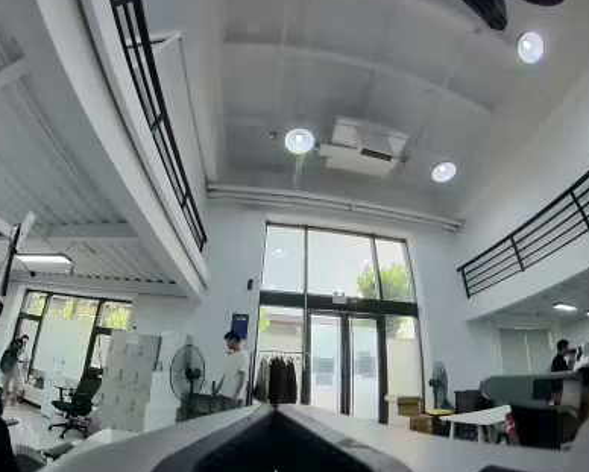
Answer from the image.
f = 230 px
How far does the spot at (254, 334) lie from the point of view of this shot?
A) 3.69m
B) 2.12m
A
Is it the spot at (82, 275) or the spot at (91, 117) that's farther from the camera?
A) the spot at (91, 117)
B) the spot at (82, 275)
B
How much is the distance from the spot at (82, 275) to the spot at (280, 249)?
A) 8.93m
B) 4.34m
B
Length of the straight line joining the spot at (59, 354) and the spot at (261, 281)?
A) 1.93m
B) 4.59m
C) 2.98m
B
